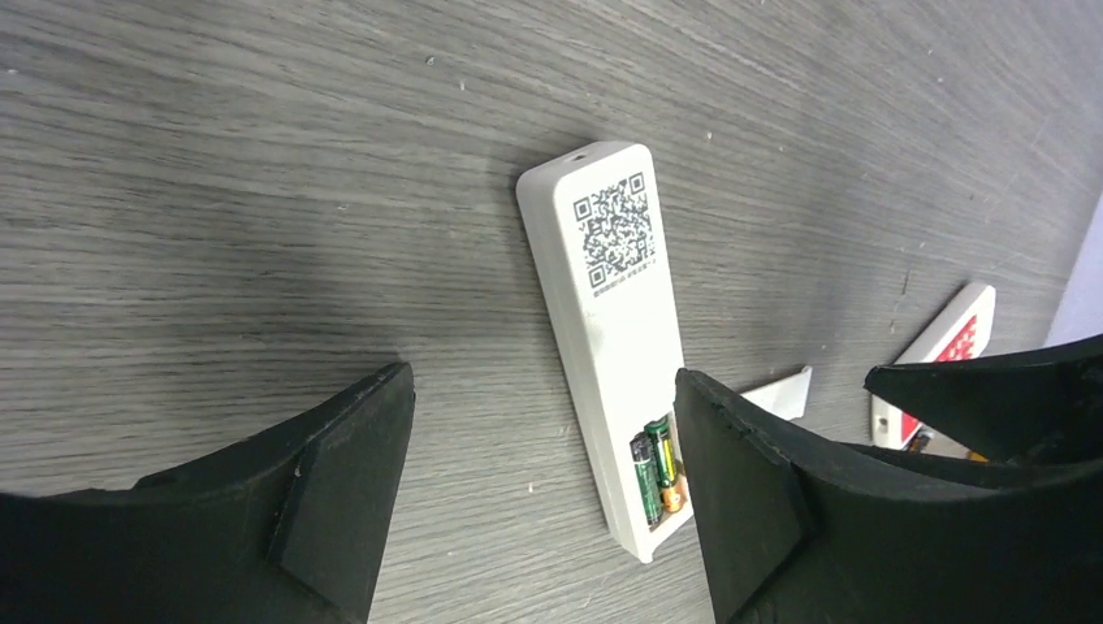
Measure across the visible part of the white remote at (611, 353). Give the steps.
Real size ≈ 4.0 cm
Edge pixels: (561, 362), (680, 342)
Size in the image = √((680 − 561)² + (362 − 342)²) = 121 px
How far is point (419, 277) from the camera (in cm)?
14.7
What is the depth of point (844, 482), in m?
0.07
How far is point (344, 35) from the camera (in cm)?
12.2
